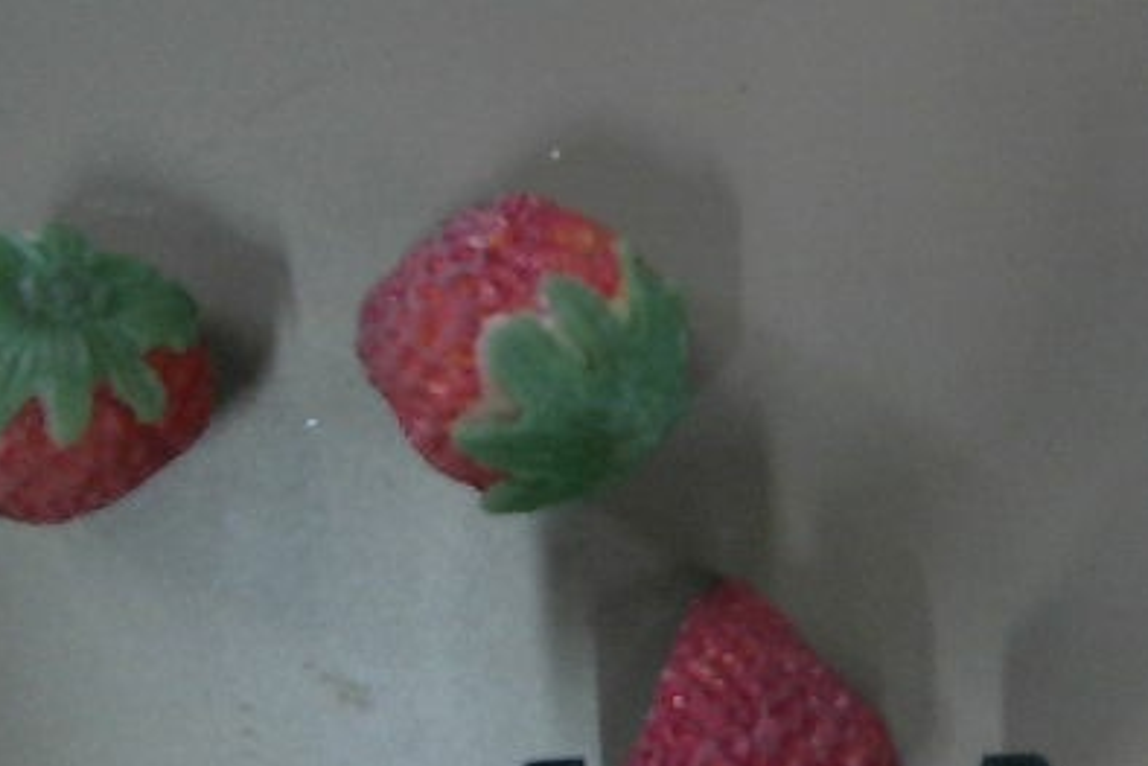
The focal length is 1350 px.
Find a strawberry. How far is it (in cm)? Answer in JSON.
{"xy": [50, 362], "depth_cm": 14.0}
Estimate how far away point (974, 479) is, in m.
0.161
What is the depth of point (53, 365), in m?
0.140
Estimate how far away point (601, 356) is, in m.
0.136
